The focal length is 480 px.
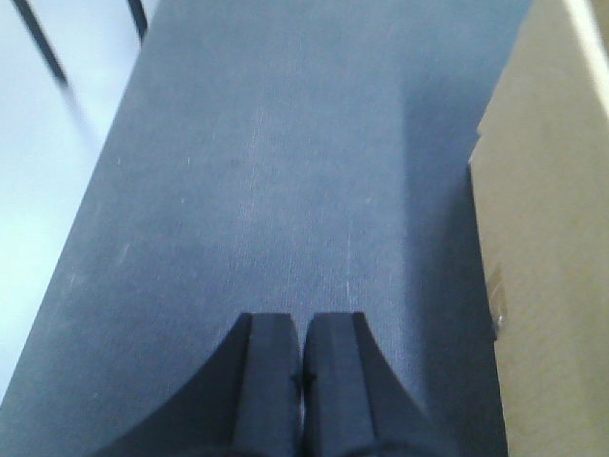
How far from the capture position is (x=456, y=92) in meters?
0.496

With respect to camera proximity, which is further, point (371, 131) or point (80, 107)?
point (80, 107)

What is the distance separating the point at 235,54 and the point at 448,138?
249mm

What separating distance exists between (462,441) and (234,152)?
0.302 m

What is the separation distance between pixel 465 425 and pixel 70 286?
31.3 cm

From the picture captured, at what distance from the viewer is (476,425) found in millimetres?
333

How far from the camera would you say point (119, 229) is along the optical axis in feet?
1.352

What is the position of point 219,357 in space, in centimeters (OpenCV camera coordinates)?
(-1.6, 2.4, 8.9)

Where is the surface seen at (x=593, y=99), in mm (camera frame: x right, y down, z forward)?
(138, -62, 231)

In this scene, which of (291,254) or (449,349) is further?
(291,254)

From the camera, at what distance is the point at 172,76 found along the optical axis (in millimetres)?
509

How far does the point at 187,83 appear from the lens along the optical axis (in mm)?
504

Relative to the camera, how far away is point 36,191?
137.0 cm

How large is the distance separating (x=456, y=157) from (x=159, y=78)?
320 mm

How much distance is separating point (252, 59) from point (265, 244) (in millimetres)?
235

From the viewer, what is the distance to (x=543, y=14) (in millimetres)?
295

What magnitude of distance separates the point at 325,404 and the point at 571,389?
0.677ft

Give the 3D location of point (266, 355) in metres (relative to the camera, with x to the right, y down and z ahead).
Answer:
(-0.007, 0.023, 0.089)

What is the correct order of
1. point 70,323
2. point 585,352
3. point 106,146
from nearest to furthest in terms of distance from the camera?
1. point 585,352
2. point 70,323
3. point 106,146

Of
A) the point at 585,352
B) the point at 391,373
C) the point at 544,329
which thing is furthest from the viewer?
the point at 544,329

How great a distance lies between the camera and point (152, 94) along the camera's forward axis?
0.497 m

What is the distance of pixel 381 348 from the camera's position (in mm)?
359

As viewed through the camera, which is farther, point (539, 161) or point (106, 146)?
point (106, 146)
